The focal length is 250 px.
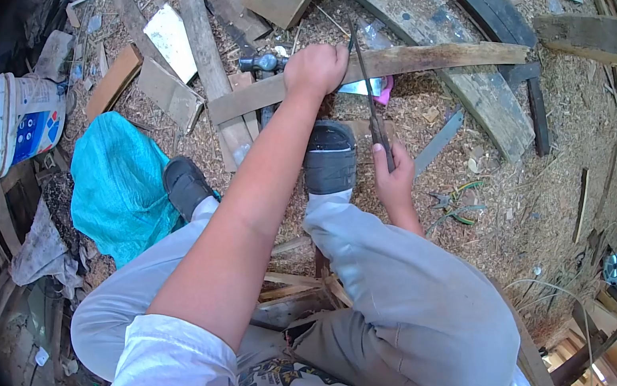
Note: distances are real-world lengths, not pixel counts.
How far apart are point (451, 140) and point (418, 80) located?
0.555 ft

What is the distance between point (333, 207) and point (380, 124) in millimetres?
174

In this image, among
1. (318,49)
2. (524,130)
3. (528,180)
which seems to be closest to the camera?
(318,49)

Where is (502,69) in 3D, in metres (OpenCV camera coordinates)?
(0.448, -0.303, 0.388)

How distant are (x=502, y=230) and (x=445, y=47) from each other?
56.3 centimetres

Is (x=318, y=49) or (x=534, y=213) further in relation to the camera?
(x=534, y=213)

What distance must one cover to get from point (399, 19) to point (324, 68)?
7.23 inches

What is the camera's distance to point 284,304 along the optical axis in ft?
1.615

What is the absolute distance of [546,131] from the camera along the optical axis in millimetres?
403

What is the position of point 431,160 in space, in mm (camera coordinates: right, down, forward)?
(299, -83, 542)

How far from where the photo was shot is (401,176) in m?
0.391

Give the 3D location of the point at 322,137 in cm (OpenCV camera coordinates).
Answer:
(2.5, -10.6, 45.7)

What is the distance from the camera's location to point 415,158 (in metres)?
0.538

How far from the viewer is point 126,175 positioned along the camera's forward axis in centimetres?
45.8

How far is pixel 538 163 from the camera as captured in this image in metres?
0.478

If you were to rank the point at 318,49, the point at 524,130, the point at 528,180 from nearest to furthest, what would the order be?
the point at 318,49
the point at 524,130
the point at 528,180

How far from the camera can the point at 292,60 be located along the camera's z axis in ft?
1.272

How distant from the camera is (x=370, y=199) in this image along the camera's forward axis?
59.0 centimetres

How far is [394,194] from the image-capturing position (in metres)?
0.396

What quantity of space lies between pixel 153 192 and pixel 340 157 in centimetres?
45.9

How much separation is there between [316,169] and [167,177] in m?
0.382

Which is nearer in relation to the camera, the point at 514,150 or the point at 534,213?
the point at 514,150
